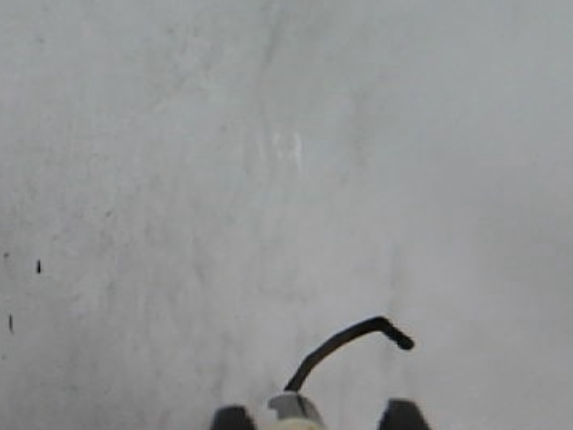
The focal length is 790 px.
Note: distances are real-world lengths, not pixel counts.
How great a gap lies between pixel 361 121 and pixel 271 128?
0.026 m

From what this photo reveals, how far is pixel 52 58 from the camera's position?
25.4 cm

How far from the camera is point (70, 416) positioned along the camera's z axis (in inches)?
8.87

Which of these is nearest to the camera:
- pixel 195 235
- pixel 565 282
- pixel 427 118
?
pixel 565 282

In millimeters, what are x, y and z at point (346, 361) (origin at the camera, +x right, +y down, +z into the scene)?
(15, 37, 196)

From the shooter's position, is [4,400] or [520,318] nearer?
[520,318]

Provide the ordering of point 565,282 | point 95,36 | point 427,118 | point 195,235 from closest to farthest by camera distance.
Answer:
point 565,282, point 427,118, point 195,235, point 95,36

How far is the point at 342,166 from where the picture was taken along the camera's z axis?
20.7 cm

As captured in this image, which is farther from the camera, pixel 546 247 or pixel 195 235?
pixel 195 235

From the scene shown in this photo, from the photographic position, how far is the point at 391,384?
19.0cm

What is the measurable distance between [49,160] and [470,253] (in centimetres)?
13.4

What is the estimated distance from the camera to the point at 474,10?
0.200 metres

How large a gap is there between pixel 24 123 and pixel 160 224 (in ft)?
0.205

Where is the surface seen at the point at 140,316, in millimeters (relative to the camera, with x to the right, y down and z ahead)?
(-41, 29, 222)

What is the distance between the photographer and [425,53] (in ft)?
0.666

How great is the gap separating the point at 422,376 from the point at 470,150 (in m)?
0.056

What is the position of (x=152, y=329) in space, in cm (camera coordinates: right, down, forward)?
(-3.8, 3.2, 22.0)

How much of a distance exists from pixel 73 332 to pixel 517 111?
0.138 m

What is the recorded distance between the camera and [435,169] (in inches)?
7.72

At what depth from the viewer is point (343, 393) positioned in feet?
0.638

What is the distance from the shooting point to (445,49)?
7.91 inches

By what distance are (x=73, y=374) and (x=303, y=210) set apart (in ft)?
0.274

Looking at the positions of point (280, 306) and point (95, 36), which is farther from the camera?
point (95, 36)
